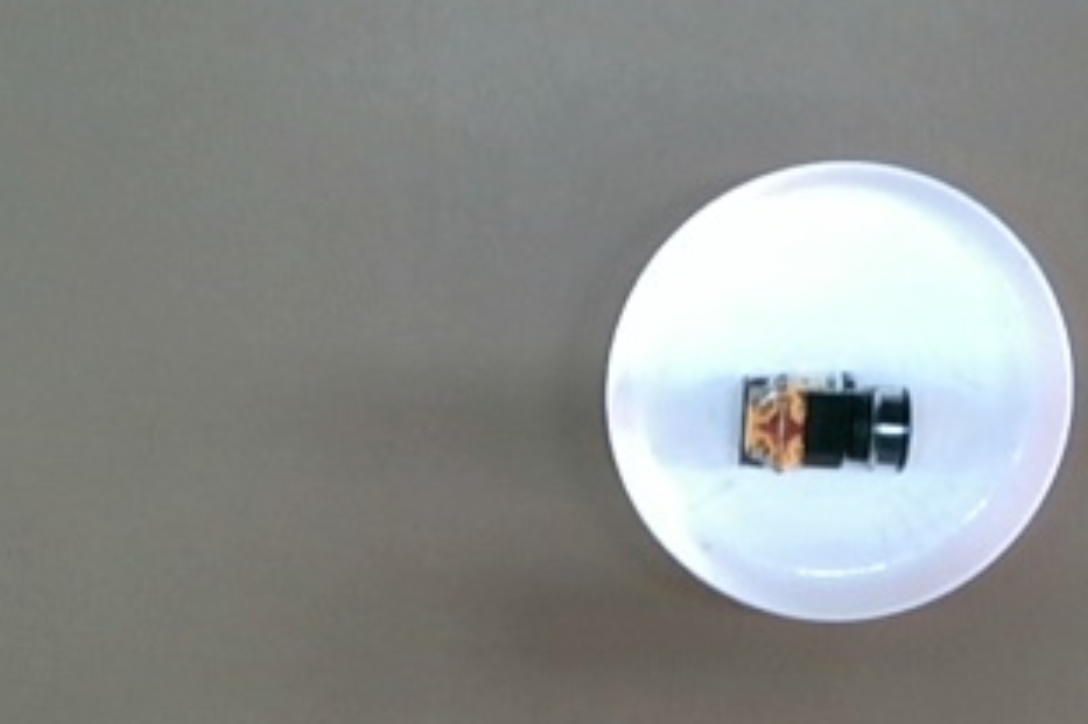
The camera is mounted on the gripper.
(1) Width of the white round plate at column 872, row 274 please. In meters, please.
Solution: Something like 0.185 m.
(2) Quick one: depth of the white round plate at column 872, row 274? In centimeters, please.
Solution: Somewhere near 54.4 cm.
